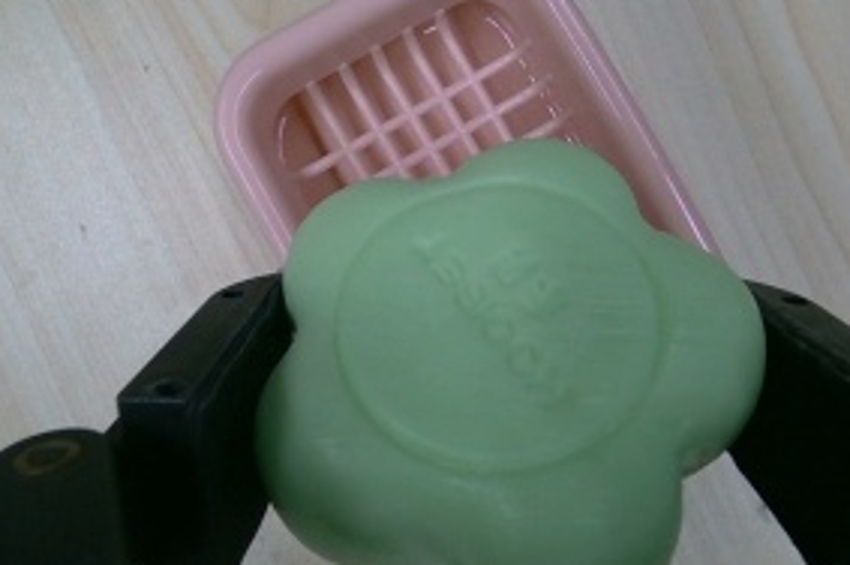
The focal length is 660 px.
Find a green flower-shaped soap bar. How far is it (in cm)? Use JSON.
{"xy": [515, 380], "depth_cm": 6.8}
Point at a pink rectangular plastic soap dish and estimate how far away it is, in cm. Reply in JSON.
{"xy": [449, 64], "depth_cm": 15.8}
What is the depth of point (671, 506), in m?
0.066
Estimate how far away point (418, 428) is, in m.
0.068
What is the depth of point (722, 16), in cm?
17.8
